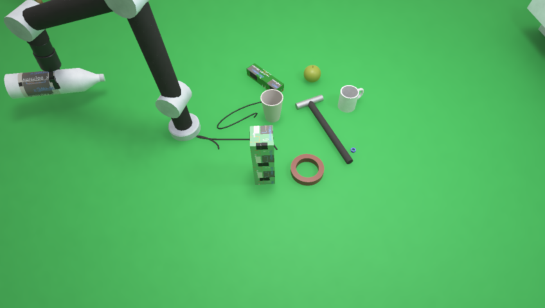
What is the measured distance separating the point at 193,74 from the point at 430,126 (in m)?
0.96

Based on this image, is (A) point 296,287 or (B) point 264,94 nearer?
(A) point 296,287

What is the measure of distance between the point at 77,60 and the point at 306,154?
1.12 meters

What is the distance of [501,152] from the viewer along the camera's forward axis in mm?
1155

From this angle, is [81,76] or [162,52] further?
[81,76]

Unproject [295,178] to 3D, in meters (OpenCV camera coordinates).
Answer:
(0.075, 0.081, 1.098)

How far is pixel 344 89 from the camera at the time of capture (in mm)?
1256

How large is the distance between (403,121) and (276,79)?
1.683 ft

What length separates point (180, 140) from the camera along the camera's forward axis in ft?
3.96

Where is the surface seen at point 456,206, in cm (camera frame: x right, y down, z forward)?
(57.6, 16.6, 104.4)

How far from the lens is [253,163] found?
996 millimetres

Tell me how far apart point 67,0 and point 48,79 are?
442mm

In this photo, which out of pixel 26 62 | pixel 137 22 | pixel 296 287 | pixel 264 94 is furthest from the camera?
pixel 26 62

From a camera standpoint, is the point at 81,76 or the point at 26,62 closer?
the point at 81,76

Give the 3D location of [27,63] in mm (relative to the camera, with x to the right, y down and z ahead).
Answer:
(-1087, -400, 1480)

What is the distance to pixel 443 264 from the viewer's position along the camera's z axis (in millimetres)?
947

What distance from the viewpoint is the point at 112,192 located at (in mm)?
1102

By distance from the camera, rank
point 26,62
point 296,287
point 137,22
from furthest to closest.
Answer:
point 26,62 → point 296,287 → point 137,22

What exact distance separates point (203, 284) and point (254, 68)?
84.7 centimetres

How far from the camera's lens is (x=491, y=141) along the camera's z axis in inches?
46.52

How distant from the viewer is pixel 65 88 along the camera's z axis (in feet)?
4.05

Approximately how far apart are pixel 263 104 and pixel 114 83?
0.68m

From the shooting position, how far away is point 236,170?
3.740 ft
